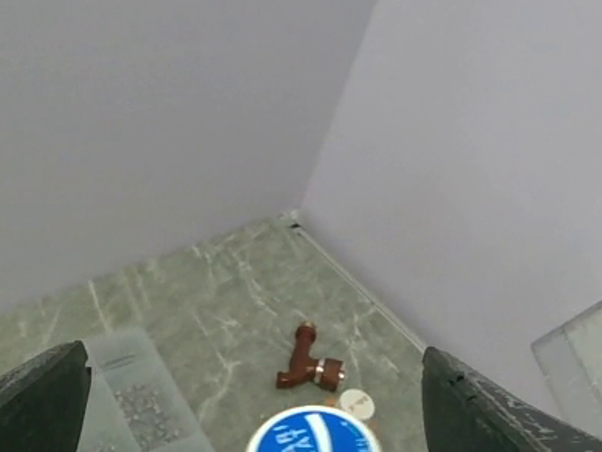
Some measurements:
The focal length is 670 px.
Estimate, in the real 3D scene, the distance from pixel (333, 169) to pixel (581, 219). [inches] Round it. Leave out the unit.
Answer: 15
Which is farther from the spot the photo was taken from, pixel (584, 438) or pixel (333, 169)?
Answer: pixel (333, 169)
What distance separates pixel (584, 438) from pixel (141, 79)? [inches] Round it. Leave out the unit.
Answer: 26
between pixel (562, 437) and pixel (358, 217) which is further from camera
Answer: pixel (358, 217)
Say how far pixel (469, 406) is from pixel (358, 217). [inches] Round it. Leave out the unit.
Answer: 35
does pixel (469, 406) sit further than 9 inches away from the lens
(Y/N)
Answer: N.
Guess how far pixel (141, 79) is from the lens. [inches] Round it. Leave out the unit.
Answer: 27
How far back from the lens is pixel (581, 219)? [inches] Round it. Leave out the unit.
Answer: 30
